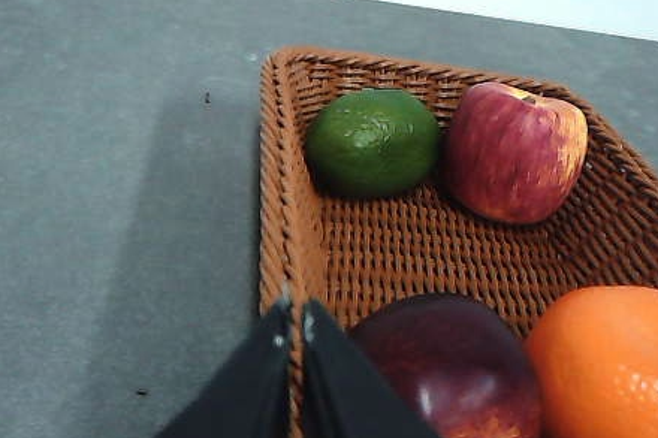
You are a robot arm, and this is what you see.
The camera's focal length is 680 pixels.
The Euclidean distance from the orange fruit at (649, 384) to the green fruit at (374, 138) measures 7 in.
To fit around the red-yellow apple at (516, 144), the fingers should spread 3 in.
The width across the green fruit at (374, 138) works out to 3 in.
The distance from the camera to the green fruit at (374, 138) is 13 in.
